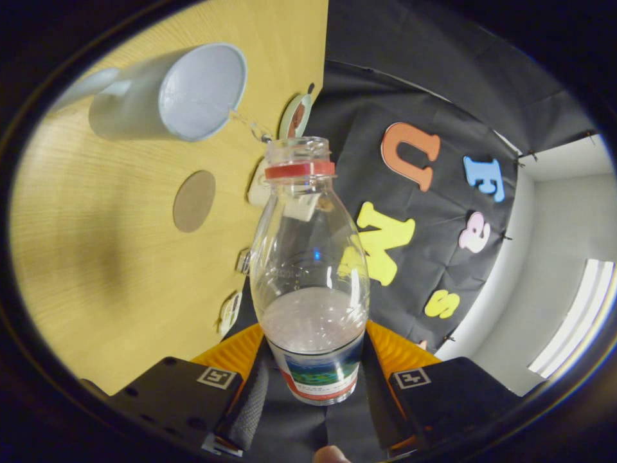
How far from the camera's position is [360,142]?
806 millimetres

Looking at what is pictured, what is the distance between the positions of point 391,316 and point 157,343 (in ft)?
3.389

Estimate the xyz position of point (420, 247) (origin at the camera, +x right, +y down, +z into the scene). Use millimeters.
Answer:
(536, 86, 907)

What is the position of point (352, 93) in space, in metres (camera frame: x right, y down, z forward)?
(0.198, -0.748, 0.771)

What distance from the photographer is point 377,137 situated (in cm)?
80.9

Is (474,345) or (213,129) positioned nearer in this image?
(213,129)

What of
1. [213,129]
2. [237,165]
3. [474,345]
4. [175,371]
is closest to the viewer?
[175,371]

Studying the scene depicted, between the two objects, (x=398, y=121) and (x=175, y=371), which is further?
(x=398, y=121)

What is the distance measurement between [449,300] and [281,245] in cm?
131.9

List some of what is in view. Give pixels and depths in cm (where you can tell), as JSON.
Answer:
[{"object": "counter", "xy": [91, 257]}, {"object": "uncapped bottle", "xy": [310, 270], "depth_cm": 8.6}, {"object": "cup", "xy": [181, 93]}]

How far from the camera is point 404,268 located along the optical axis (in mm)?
915

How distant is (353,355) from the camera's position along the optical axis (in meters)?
0.097

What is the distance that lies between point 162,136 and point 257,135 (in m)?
0.362

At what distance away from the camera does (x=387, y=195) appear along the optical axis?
85.1cm

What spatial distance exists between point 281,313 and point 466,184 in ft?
4.027

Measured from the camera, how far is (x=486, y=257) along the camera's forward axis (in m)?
0.968

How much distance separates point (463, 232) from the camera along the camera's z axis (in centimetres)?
92.1

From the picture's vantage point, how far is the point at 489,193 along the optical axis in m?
0.900
